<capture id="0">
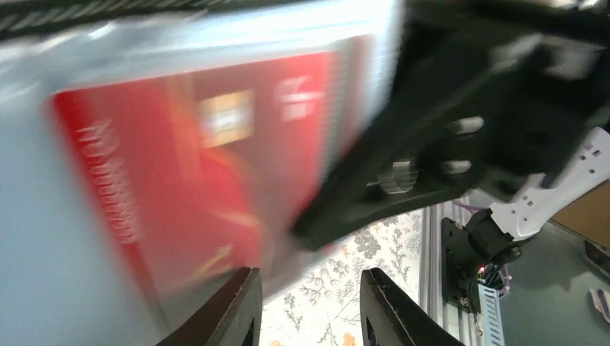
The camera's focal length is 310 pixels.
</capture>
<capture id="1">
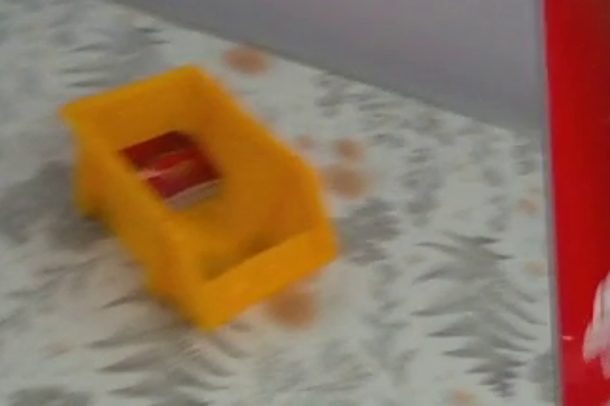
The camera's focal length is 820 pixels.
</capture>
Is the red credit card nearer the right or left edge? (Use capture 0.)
left
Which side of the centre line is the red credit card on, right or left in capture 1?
left
